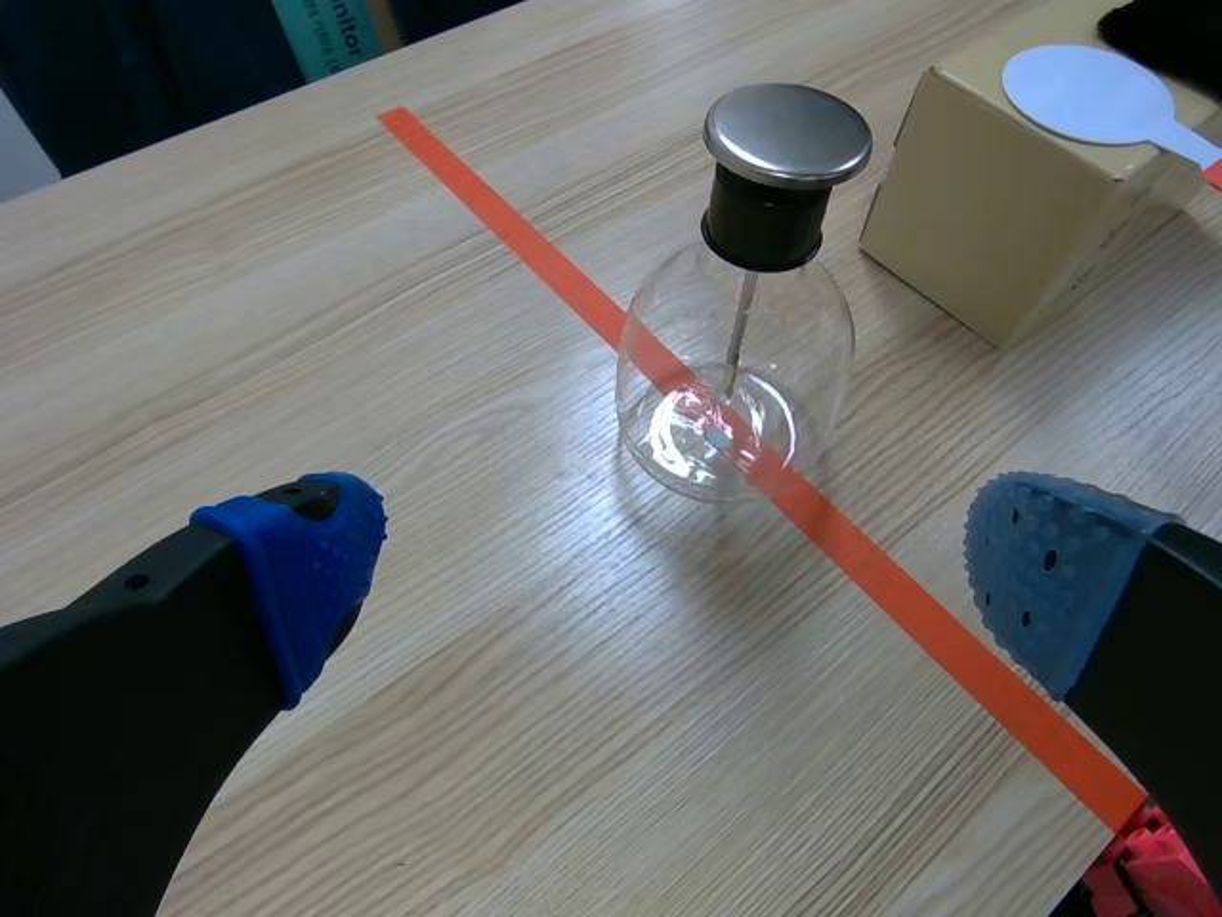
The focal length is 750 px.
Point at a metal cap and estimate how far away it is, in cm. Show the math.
Location: (783, 134)
Edge pixels: (705, 137), (871, 137)
Span in pixels = 871 − 705 = 166 px
Actual span ≈ 4.8 cm
Distance from the camera = focal length × actual span / span in pixels = 750 × 4.8 / 166 = 21.7 cm
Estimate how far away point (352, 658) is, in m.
0.292
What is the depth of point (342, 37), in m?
0.552
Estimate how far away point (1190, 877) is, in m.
0.230
